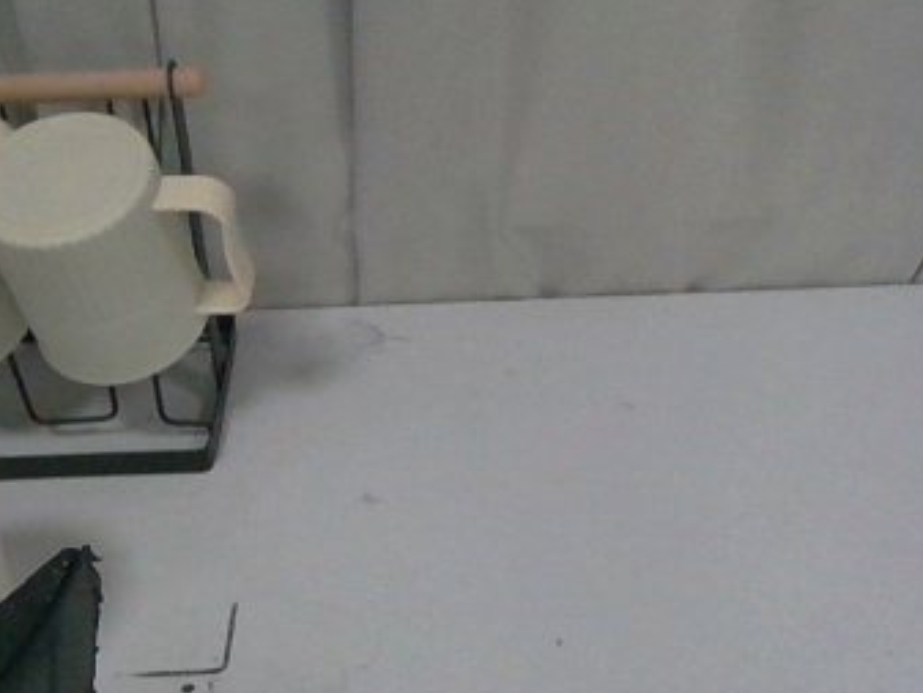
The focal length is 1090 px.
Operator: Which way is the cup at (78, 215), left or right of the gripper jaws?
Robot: left
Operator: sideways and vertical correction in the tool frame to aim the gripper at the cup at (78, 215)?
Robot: 13.9 cm to the left; 11.1 cm down
